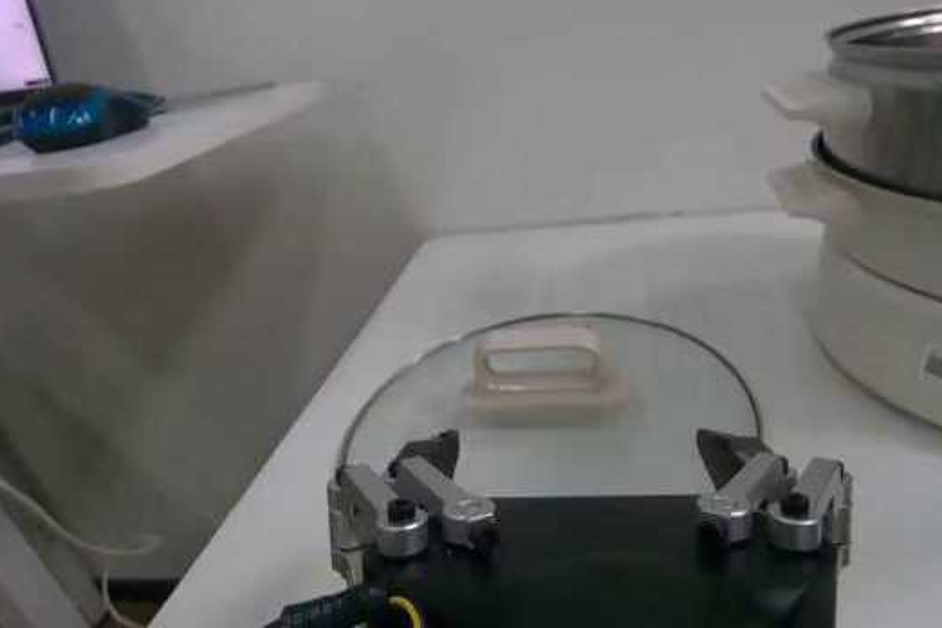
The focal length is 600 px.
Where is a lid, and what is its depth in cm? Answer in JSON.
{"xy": [601, 437], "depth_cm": 39.5}
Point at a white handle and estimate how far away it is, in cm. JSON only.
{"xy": [818, 98], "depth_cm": 34.3}
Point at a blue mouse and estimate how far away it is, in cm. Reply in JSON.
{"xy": [71, 114], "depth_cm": 38.9}
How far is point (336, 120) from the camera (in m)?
0.718
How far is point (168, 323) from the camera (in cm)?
86.6
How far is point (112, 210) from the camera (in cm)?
79.3
